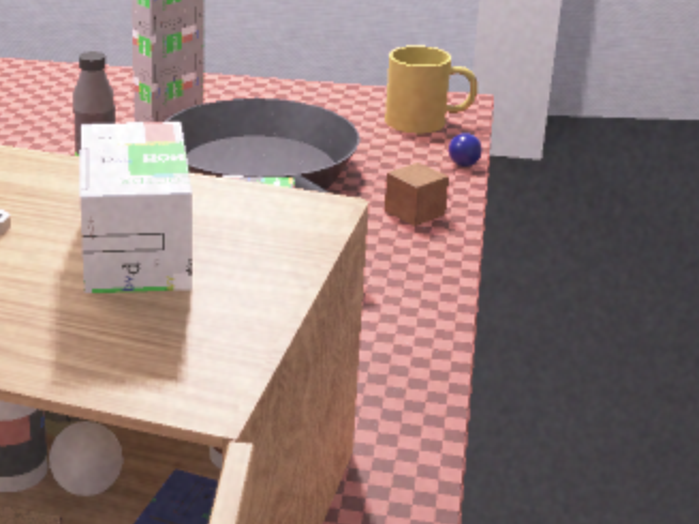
Input: Of point (x=52, y=454) and point (x=263, y=118), which lies nearer to the camera?
Output: Point (x=52, y=454).
Input: Is the mug located at (x=422, y=88) at less than 2 ft from the camera? (Y/N)
Output: N.
Input: As seen in the photo, which lies farther from the camera: the box located at (x=167, y=43) or point (x=249, y=452)?
Output: The box located at (x=167, y=43).
Input: Out of the cube located at (x=415, y=193) and point (x=308, y=195), which one is the farther away?
Output: The cube located at (x=415, y=193).
